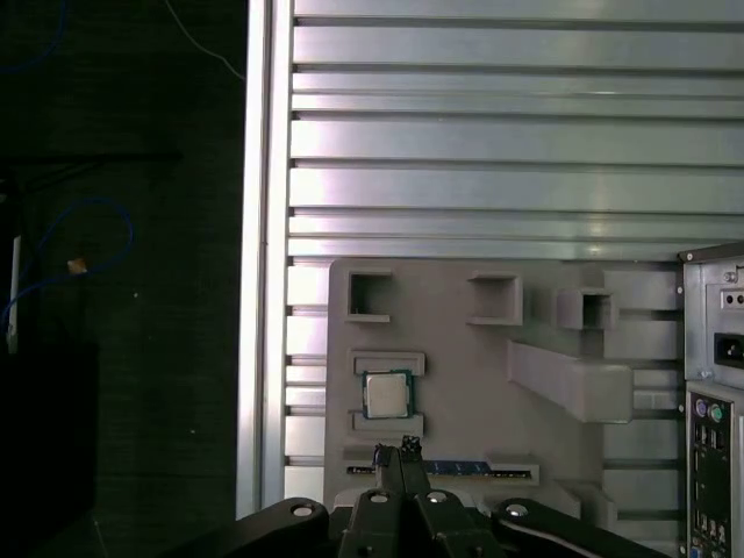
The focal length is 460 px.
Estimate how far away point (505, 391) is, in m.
0.361
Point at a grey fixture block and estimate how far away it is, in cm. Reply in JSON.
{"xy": [593, 390], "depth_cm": 22.2}
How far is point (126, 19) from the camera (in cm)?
125.9
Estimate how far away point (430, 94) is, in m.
0.377
